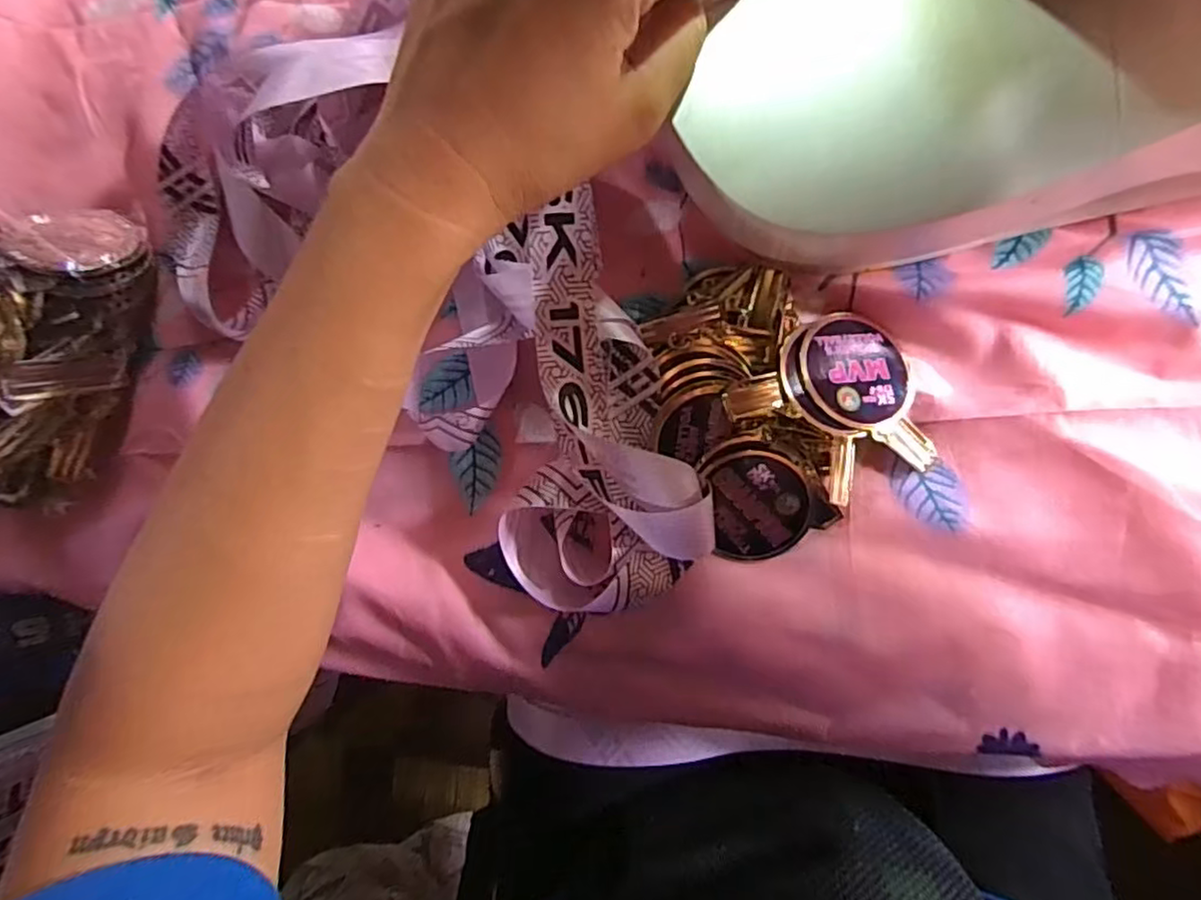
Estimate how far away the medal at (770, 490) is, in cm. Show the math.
Endpoints: (713, 512), (842, 512)
Real size ~ 5.4 cm
Apparent size = 842 - 713 = 129 px
Focal length ~ 660 px
Distance from the camera = focal length * real size / apparent size = 660 * 5.4 / 129 = 27.6 cm
